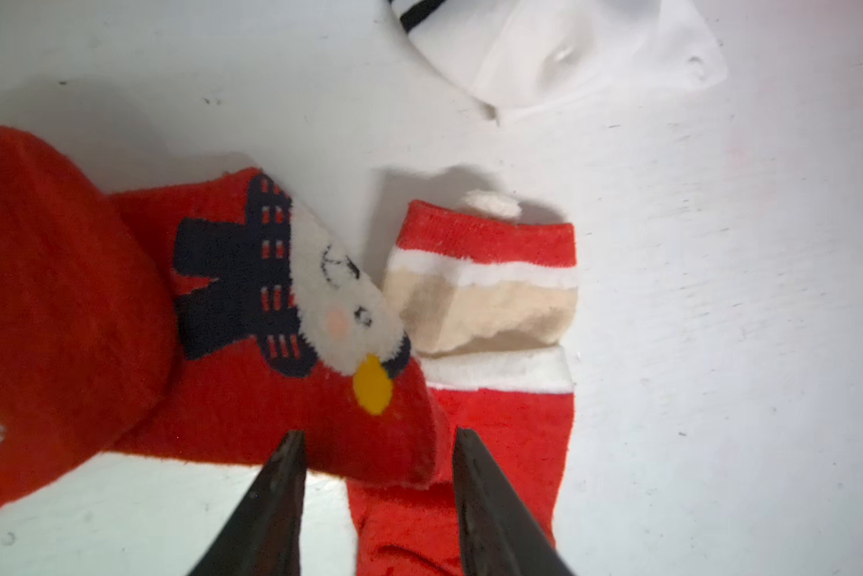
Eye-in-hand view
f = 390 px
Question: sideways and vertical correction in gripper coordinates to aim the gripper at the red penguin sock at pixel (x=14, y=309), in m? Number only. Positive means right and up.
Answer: (-0.084, +0.033)

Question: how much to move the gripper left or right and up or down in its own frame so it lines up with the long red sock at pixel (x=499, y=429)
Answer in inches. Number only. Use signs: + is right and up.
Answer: (+1.7, -1.4)

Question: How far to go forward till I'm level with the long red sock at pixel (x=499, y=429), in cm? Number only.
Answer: 3.3

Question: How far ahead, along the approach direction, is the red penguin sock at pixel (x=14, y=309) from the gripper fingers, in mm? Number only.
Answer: 9

